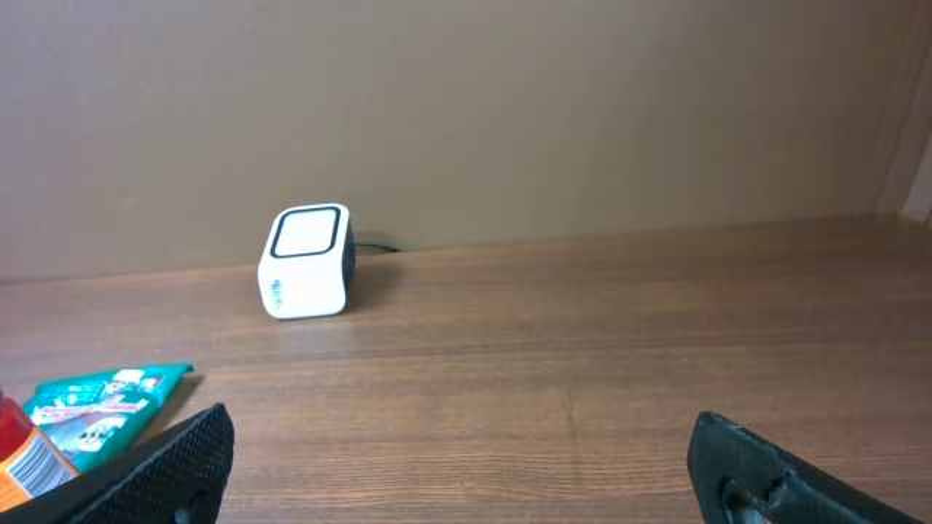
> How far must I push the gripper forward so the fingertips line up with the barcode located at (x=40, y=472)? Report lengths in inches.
3.1 inches.
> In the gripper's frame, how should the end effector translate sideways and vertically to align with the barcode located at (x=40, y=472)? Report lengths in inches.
7.5 inches to the left, 4.1 inches down.
